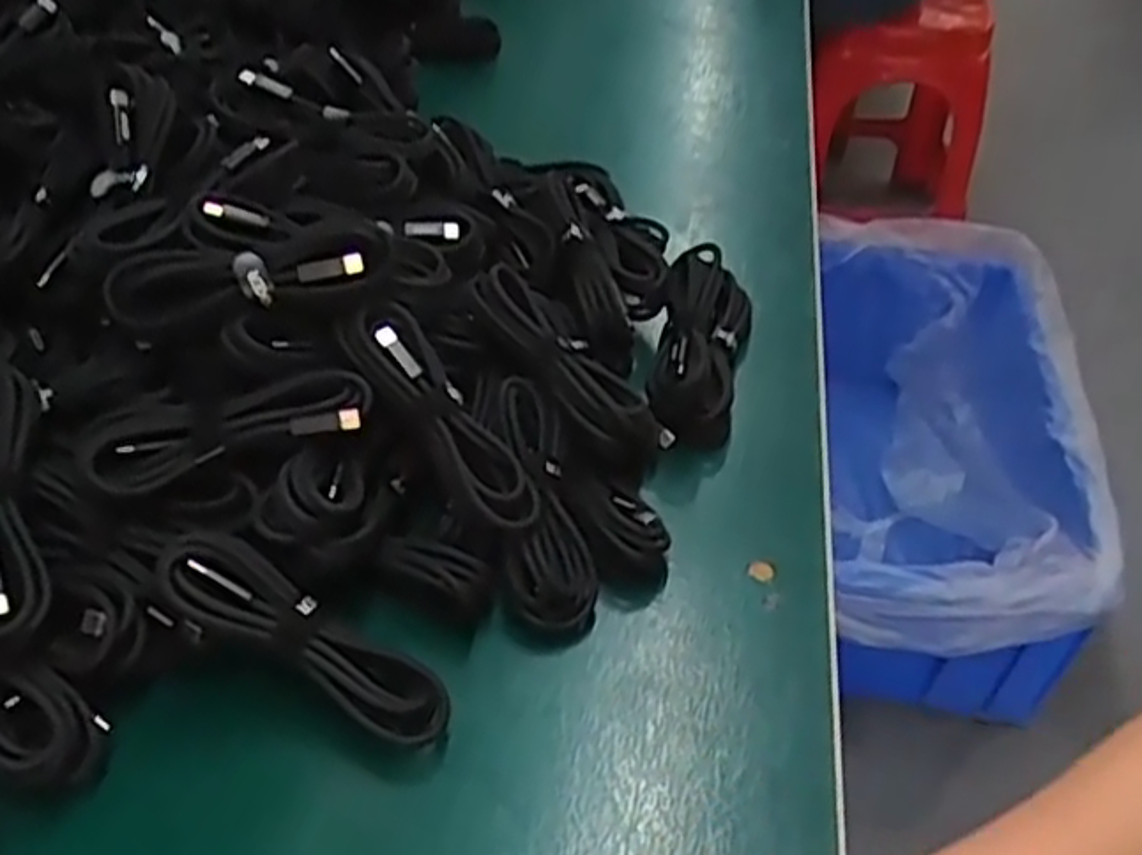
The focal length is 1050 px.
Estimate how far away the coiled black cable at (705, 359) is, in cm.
51.6
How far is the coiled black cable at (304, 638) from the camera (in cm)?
37.4
